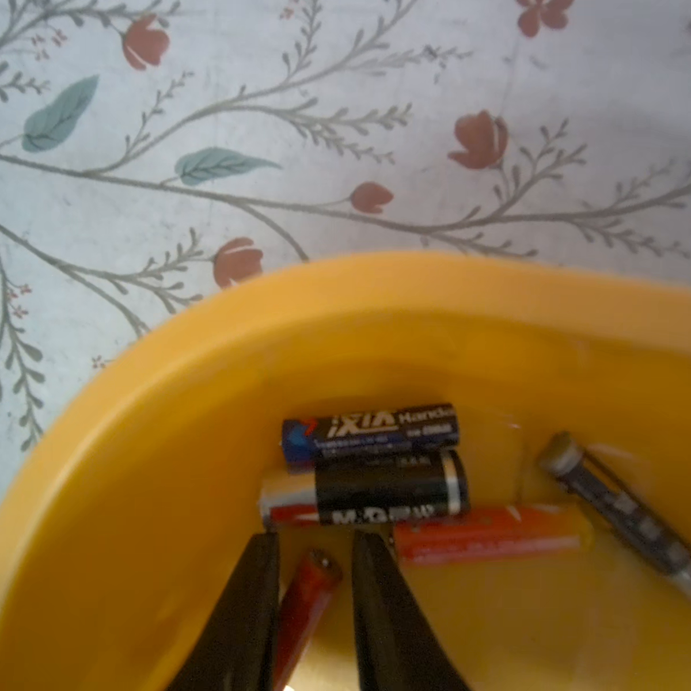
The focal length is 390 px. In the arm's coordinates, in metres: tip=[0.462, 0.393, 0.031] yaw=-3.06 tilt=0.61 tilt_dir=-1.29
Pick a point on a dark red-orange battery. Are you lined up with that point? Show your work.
Dark red-orange battery: at (316, 577)
Going straight down, the gripper lands at: (316, 558)
Error right in the picture ≈ 0.001 m
Error up in the picture ≈ -0.003 m
Picture right, in the arm's axes = (cos(yaw), sin(yaw)) = (cos(-3.06), sin(-3.06)) = (-0.997, -0.082)
Picture up, in the arm's axes = (-sin(yaw), cos(yaw)) = (0.082, -0.997)
Move = error right × picture right + error up × picture up = 0.001 × (-0.997, -0.082) + (-0.003) × (0.082, -0.997) = (-0.001, 0.003) m
New position = tip + move = (0.462, 0.393) + (-0.001, 0.003) = (0.461, 0.396) m
Distance to move = √((-0.001)² + 0.003²) = 0.003 m
Lined up (within 0.02 m)? 0.003 < 0.02, so yes
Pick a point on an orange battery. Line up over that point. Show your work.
Orange battery: at (524, 528)
Going straight down, the gripper lands at: (316, 558)
Error right in the picture ≈ 0.049 m
Error up in the picture ≈ 0.009 m
Picture right, in the arm's axes = (cos(yaw), sin(yaw)) = (cos(-3.06), sin(-3.06)) = (-0.997, -0.082)
Picture up, in the arm's axes = (-sin(yaw), cos(yaw)) = (0.082, -0.997)
Move = error right × picture right + error up × picture up = 0.049 × (-0.997, -0.082) + 0.009 × (0.082, -0.997) = (-0.048, -0.013) m
New position = tip + move = (0.462, 0.393) + (-0.048, -0.013) = (0.414, 0.380) m
Distance to move = √((-0.048)² + (-0.013)²) = 0.050 m
Lined up already (within 0.02 m)? 0.050 ≥ 0.02, so no
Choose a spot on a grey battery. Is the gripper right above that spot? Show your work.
Grey battery: at (585, 478)
Going straight down, the gripper lands at: (316, 558)
Error right in the picture ≈ 0.063 m
Error up in the picture ≈ 0.020 m
Picture right, in the arm's axes = (cos(yaw), sin(yaw)) = (cos(-3.06), sin(-3.06)) = (-0.997, -0.082)
Picture up, in the arm's axes = (-sin(yaw), cos(yaw)) = (0.082, -0.997)
Move = error right × picture right + error up × picture up = 0.063 × (-0.997, -0.082) + 0.020 × (0.082, -0.997) = (-0.061, -0.025) m
New position = tip + move = (0.462, 0.393) + (-0.061, -0.025) = (0.401, 0.368) m
Distance to move = √((-0.061)² + (-0.025)²) = 0.066 m
Lined up (within 0.02 m)? 0.066 ≥ 0.02, so no
